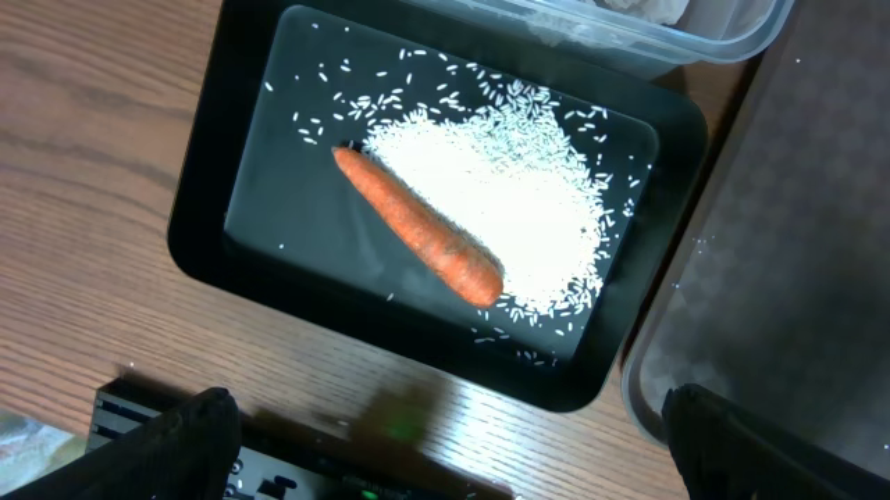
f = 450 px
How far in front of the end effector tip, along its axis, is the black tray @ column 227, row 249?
20 cm.
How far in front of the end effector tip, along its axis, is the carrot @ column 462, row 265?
17 cm.
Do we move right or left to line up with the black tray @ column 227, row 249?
Left.
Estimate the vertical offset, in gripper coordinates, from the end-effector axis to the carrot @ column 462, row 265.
5 cm down.
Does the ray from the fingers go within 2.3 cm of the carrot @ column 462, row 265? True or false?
False.
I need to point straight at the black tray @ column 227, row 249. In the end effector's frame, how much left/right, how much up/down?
15 cm left, 6 cm down.
